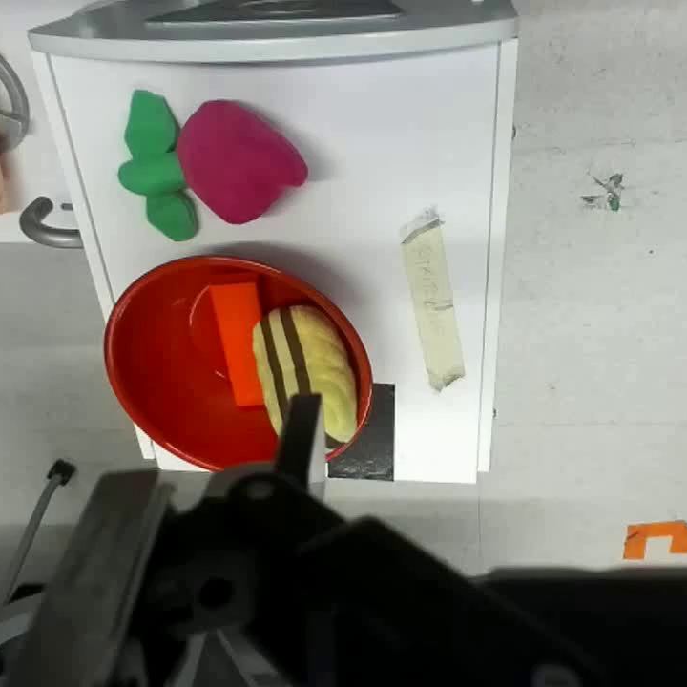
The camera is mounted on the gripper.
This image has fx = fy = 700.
Left or right: in which direction does the red bowl at <165, 364> need to move to be horizontally centred, with the camera kept still?
(A) right
(B) left
(A)
In the wrist camera image, which vertical direction is the red bowl at <165, 364> from the beetroot plushie at <241, 163>? Select down or up.
(A) down
(B) up
(A)
Considering the gripper fingers open to 0.096 metres, is the beetroot plushie at <241, 163> too wide to fit between them?
(A) Yes
(B) No
(B)
